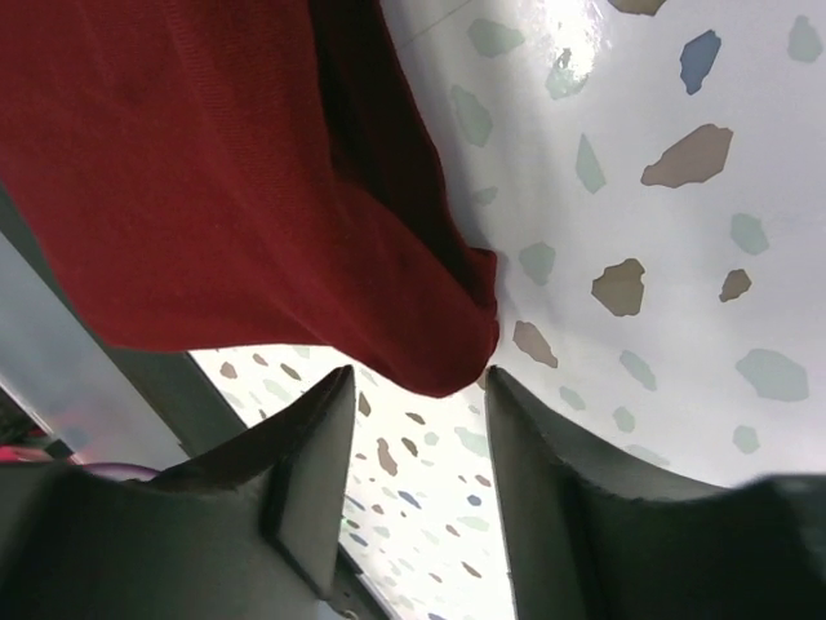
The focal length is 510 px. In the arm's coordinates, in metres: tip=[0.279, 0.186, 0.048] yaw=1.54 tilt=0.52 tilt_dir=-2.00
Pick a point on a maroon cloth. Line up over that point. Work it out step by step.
Maroon cloth: pixel (161, 216)
Spot straight below the gripper: (474, 304)
Error right in the picture ≈ -0.115 m
Error up in the picture ≈ 0.019 m
Picture right, in the arm's axes = (cos(yaw), sin(yaw)) = (cos(1.54), sin(1.54)) = (0.031, 1.000)
Picture up, in the arm's axes = (-sin(yaw), cos(yaw)) = (-1.000, 0.031)
Move = error right × picture right + error up × picture up = -0.115 × (0.031, 1.000) + 0.019 × (-1.000, 0.031) = (-0.023, -0.114) m
New position = tip + move = (0.279, 0.186) + (-0.023, -0.114) = (0.256, 0.072) m
Distance to move = √((-0.023)² + (-0.114)²) = 0.116 m
Lined up to begin with (within 0.02 m)? 0.116 ≥ 0.02, so no
